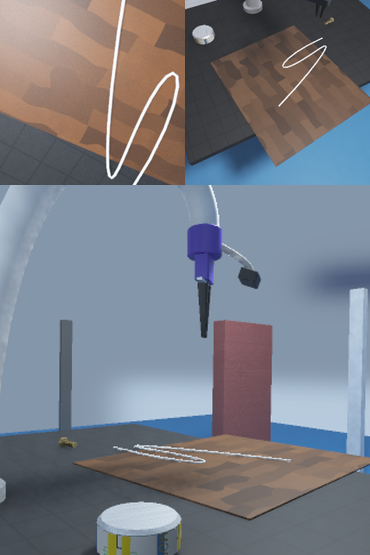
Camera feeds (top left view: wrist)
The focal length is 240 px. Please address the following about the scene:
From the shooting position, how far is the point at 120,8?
0.331m

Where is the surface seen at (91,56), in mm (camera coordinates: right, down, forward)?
(0, -51, 351)

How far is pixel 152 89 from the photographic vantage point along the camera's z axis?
0.359 m

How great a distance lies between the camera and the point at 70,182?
408 millimetres

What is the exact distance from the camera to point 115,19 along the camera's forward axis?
1.107 ft

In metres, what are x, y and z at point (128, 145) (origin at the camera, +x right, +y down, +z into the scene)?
(0.061, 0.088, 0.379)

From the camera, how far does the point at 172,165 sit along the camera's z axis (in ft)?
1.278

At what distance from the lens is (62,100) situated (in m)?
0.369

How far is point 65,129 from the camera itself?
1.250 feet

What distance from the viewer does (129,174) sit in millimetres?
400

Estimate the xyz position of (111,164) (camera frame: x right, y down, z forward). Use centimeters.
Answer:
(3.4, 12.4, 39.6)

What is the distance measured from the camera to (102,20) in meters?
0.339
